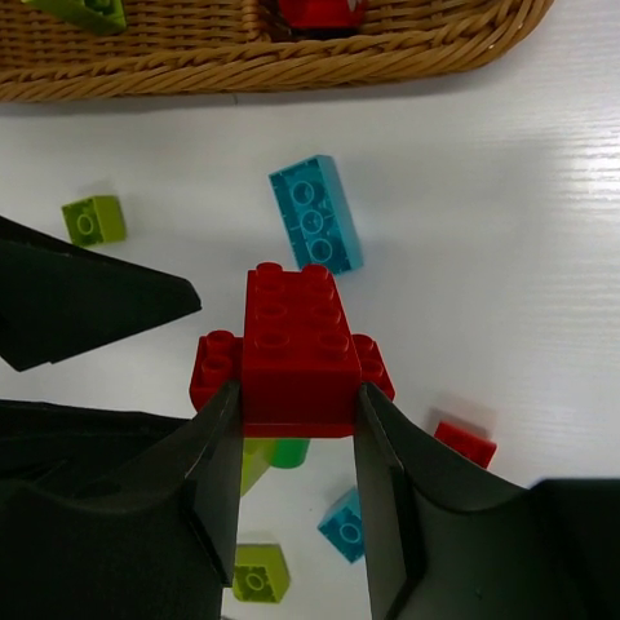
Q1. Sweeping the yellow-green brick at (257,451) farther from the green plastic brick at (94,220): fingers go on which side of the yellow-green brick at (257,451), left or right, in the camera view?
A1. left

Q2. Suppose you tipped the photo onto its side so its top edge faced right. Which of the yellow-green brick at (257,451) or the green plastic brick at (94,220) would sit nearer the left edge?
A2. the yellow-green brick

Q3. Which way, rightward or leftward in the camera's view, must the yellow-green brick at (257,451) be slid to knock into the green plastic brick at (94,220)?
A3. leftward

